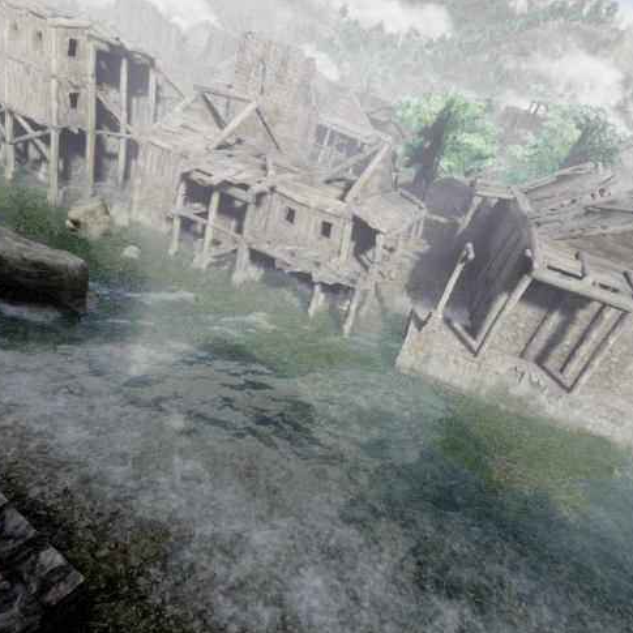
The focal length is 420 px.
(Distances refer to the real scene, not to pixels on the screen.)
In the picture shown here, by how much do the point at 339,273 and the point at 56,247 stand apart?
1511cm

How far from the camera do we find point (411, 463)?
47.4 feet

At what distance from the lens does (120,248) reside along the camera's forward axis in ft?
81.3

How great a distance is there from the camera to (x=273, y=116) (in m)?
37.9

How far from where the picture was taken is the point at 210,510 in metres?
10.8

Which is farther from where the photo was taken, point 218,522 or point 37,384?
point 37,384

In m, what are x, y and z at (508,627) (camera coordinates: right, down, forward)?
(4.76, 7.70, 9.78)

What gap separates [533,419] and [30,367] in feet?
66.4

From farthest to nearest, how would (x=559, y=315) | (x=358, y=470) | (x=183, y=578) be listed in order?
1. (x=559, y=315)
2. (x=358, y=470)
3. (x=183, y=578)

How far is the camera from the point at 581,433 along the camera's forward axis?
18481 mm

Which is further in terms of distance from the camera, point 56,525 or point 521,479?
point 521,479

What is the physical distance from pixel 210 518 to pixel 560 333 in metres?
18.4

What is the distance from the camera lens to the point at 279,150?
1223 inches

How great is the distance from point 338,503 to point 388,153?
20417 mm

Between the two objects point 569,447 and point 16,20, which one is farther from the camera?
point 16,20

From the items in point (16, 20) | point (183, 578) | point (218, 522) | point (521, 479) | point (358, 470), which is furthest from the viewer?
point (16, 20)

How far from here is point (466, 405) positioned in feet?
60.8

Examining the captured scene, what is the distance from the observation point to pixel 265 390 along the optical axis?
16.3 metres

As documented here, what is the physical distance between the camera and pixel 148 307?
19.9 meters

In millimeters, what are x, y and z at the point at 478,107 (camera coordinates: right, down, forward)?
(14220, -18174, 36487)

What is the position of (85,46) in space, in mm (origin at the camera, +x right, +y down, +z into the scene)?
(-13862, -16261, 26768)

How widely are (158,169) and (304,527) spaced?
79.0 ft

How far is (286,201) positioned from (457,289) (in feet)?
43.6
